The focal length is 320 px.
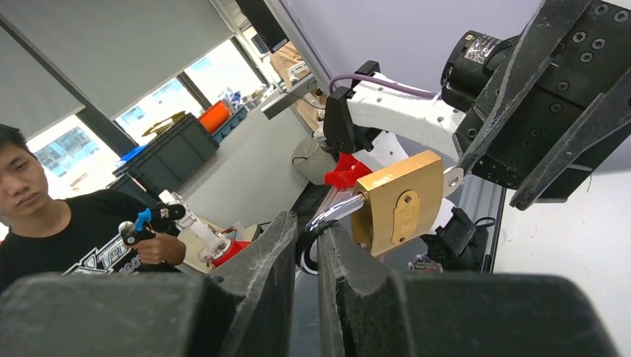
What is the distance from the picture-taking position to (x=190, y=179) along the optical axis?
235.3 cm

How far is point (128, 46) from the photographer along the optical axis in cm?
241.3

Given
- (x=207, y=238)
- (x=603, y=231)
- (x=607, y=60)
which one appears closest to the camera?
(x=607, y=60)

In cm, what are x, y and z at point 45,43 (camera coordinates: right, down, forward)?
(-174.3, -86.8, 206.4)

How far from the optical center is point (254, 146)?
2.787 metres

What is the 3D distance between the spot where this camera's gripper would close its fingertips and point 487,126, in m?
0.108

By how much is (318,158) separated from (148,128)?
1.394 metres

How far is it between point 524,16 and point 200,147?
217.5 centimetres

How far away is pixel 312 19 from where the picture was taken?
728 millimetres

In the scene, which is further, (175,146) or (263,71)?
(263,71)

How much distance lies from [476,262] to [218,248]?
2.629 ft

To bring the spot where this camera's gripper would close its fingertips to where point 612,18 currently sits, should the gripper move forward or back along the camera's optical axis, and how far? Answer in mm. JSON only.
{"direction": "forward", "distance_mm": 23}

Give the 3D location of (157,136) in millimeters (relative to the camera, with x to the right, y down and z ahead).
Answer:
(-1068, -278, 2192)

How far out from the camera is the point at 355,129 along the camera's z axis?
0.472m

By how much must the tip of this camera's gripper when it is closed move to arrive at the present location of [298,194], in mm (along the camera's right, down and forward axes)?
(-132, 148, 2892)

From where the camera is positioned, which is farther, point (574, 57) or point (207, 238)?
point (207, 238)

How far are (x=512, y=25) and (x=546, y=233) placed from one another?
0.380m

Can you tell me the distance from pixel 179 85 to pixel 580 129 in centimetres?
298.2

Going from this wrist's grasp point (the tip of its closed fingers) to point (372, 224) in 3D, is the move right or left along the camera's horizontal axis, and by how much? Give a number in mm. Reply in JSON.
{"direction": "right", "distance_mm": 28}

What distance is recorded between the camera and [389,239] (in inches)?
5.70

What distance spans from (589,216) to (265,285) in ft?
2.328

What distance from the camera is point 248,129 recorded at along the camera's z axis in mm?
2782

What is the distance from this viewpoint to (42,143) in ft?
6.692

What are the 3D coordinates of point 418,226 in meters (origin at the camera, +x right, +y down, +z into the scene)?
(0.051, 0.024, 0.154)

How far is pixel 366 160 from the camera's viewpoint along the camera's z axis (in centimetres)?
52.0

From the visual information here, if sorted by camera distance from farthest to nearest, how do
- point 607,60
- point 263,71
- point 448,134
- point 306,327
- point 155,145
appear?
point 263,71 → point 155,145 → point 306,327 → point 448,134 → point 607,60

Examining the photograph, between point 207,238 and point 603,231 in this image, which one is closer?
point 603,231
